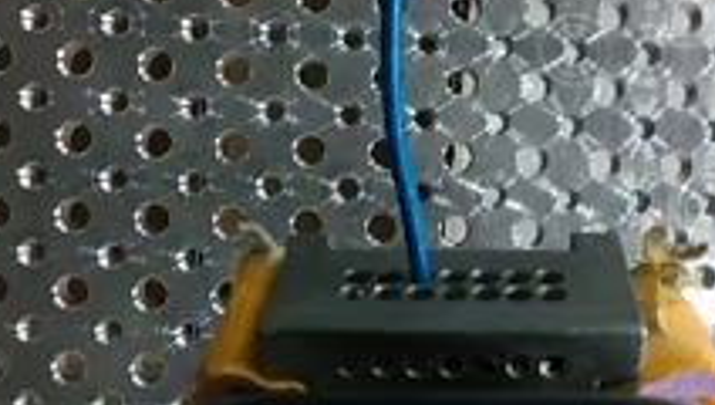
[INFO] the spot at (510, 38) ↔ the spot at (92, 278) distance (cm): 12.6
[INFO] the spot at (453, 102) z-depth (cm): 26.7
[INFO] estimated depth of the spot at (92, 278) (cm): 27.1
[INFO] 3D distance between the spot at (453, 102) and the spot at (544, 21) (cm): 3.2
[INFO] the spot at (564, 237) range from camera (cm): 26.9
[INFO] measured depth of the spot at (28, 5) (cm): 26.8
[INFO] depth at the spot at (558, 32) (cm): 26.6
